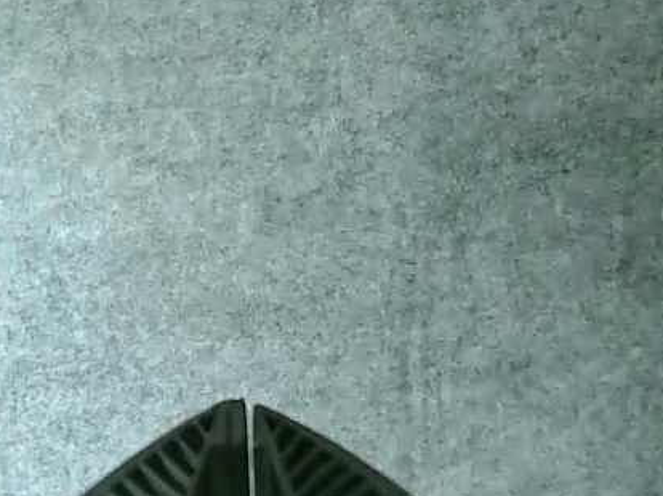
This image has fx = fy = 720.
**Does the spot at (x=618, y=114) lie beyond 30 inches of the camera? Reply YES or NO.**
NO.

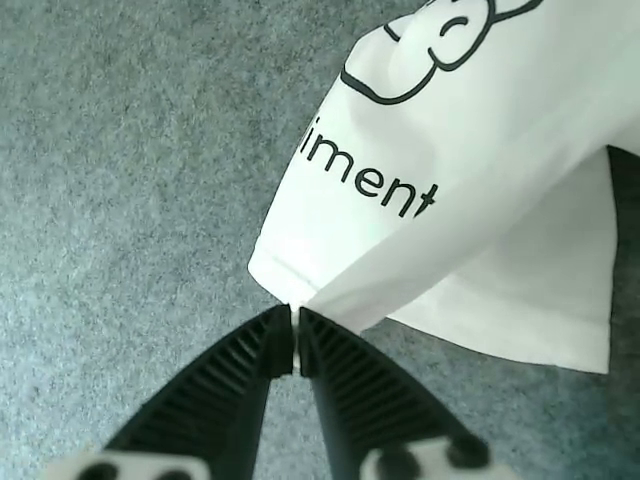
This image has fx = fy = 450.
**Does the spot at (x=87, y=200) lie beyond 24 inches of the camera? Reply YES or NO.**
NO.

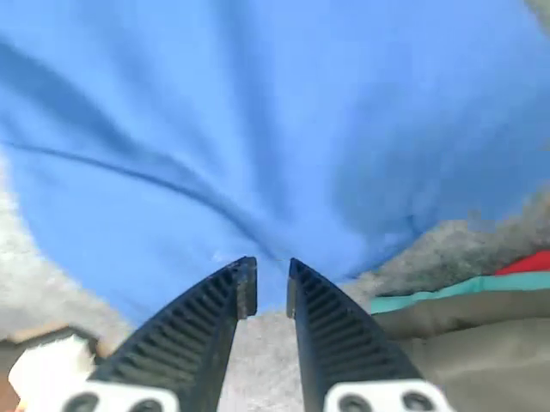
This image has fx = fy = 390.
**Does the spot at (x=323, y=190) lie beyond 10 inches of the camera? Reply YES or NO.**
NO.

